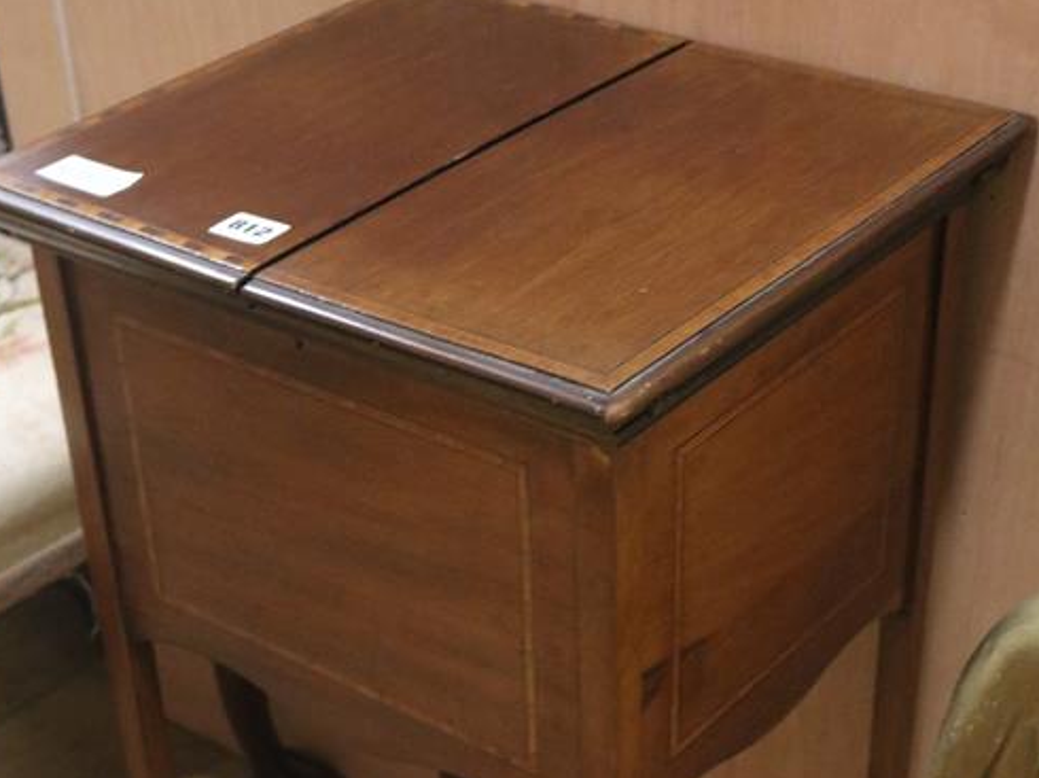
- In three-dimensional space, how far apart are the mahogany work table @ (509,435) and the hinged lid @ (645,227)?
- Straight line: 13.7cm.
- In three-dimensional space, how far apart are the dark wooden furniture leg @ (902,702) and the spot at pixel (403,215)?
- Straight line: 48.8cm.
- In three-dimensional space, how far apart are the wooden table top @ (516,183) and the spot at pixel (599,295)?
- Straight line: 13.3cm.
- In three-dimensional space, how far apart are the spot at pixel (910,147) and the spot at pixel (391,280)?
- Straight line: 30.3cm.
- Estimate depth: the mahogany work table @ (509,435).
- 159.3cm, roughly.
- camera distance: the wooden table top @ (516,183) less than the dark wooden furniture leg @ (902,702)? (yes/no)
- yes
